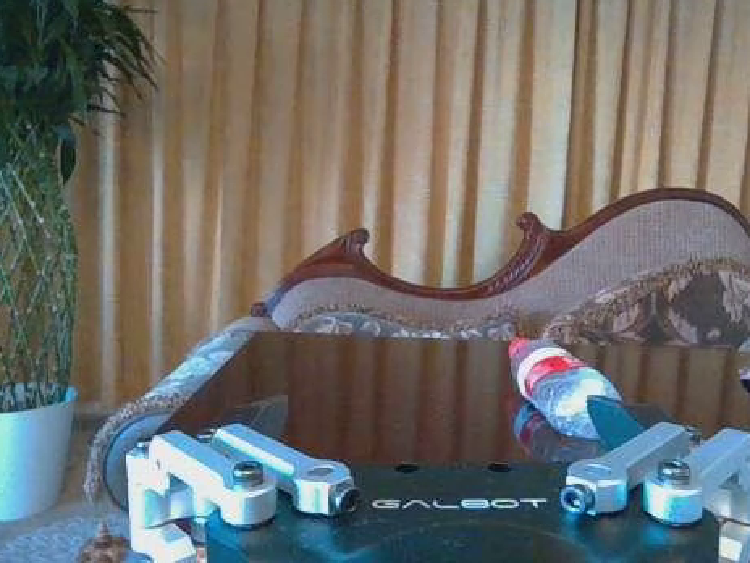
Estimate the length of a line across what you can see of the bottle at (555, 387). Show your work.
Physical size ≈ 6.4 cm
Endpoints: (540, 411), (574, 358)
Size in pixels = √((574 − 540)² + (411 − 358)²) = 63 px
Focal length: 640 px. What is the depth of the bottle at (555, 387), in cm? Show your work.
Depth = focal length × physical size / size in pixels = 640 × 6.4 / 63 = 65.0 cm
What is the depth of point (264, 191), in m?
2.586
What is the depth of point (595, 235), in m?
2.129
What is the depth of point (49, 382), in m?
2.025
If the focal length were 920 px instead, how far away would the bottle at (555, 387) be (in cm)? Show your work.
Depth = focal length × physical size / size in pixels = 920 × 6.4 / 63 = 93.5 cm
